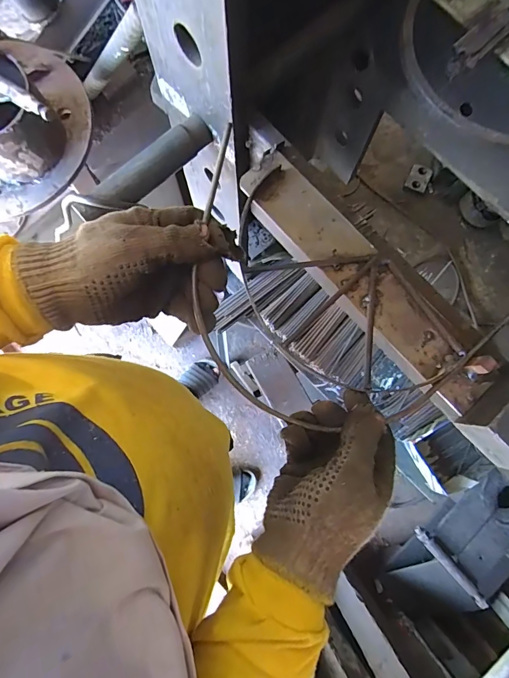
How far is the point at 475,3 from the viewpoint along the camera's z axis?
14.76 inches

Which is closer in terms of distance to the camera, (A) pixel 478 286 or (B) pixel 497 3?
(B) pixel 497 3

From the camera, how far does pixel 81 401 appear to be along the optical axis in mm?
250

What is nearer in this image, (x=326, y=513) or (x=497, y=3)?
(x=326, y=513)

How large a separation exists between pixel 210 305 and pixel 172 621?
0.204m

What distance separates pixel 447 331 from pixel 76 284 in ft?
0.962

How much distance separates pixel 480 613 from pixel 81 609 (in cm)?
115.6

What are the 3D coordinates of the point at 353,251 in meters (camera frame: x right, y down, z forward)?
(0.086, -0.076, 0.331)

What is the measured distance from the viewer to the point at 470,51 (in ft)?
1.176

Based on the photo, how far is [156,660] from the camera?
0.198 metres

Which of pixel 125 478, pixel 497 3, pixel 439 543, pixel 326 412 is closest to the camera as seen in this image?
pixel 125 478

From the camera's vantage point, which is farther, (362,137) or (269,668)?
(362,137)

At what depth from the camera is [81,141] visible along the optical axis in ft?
1.548

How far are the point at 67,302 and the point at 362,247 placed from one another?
0.788ft

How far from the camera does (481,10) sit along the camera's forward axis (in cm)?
37.3

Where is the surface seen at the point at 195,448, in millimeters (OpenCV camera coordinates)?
(-47, 88, 305)

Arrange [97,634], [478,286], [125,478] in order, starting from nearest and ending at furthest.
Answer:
[97,634]
[125,478]
[478,286]

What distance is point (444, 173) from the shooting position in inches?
51.66

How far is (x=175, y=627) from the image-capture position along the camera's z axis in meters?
0.211

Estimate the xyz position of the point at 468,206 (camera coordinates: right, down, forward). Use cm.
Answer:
(71.6, -44.2, 127.6)

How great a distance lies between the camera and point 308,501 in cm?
26.6

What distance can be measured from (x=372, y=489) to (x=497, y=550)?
0.783 meters

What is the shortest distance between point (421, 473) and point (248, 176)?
2.428ft
